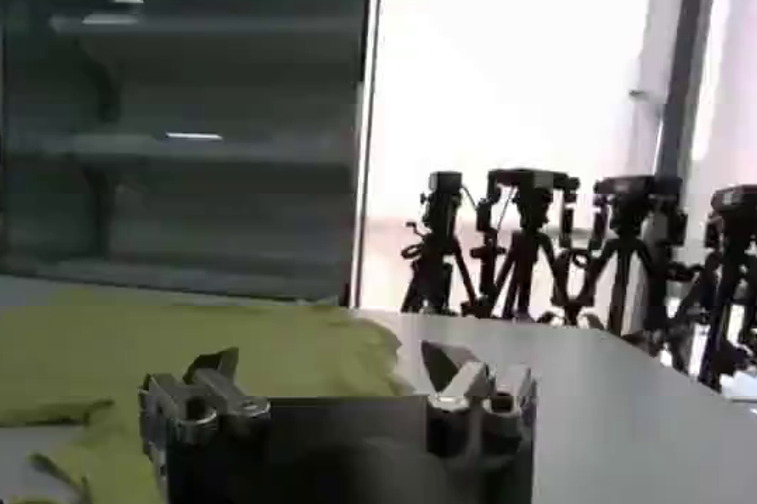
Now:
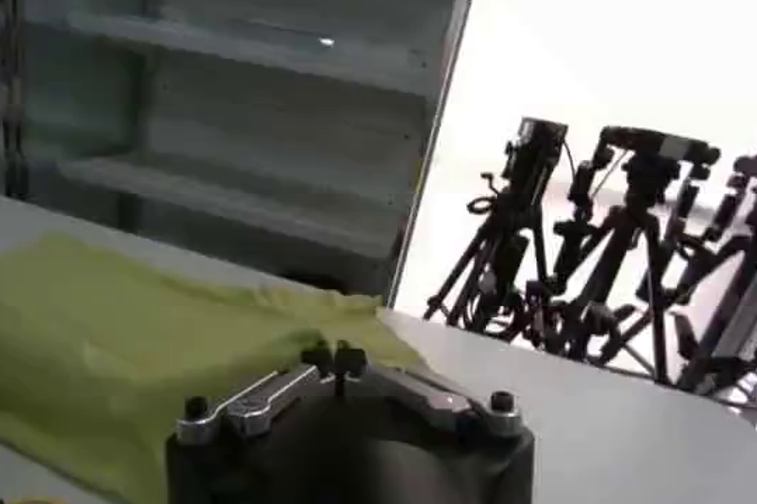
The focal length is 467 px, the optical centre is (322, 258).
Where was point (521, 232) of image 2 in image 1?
[446, 261]
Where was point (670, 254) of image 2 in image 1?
[567, 265]
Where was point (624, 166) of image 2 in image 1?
[513, 200]
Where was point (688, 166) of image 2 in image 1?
[560, 193]
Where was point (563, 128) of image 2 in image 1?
[459, 175]
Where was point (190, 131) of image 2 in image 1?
[151, 229]
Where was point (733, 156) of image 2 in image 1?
[592, 182]
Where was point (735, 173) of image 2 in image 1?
[596, 195]
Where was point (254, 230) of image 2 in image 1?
hidden
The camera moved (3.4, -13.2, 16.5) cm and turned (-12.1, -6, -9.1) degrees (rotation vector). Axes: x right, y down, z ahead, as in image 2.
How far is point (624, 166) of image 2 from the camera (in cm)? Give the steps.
Match in image 1: (513, 200)
Lens distortion: small
Corrected for the turn = (513, 200) rotated by (12.1, 6, 9.1) degrees = (599, 129)
Disparity in y = 129 - 166 = -37 px
Pixels from centre = 129 - 258 = -129 px
Depth = (focal length × move down - pixels from centre × move ahead) / disparity = (467 × (-13.2) - (-129) × 16.5) / (-37) = (-6164.4 - (-2128.5)) / (-37) = -4035.9 / (-37) = 109.1 cm
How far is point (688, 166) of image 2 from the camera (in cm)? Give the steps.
Match in image 1: (560, 193)
Lens distortion: small
Corrected for the turn = (560, 193) rotated by (12.1, 6, 9.1) degrees = (655, 129)
Disparity in y = 129 - 166 = -37 px
Pixels from centre = 129 - 258 = -129 px
Depth = (focal length × move down - pixels from centre × move ahead) / disparity = (467 × (-13.2) - (-129) × 16.5) / (-37) = (-6164.4 - (-2128.5)) / (-37) = -4035.9 / (-37) = 109.1 cm
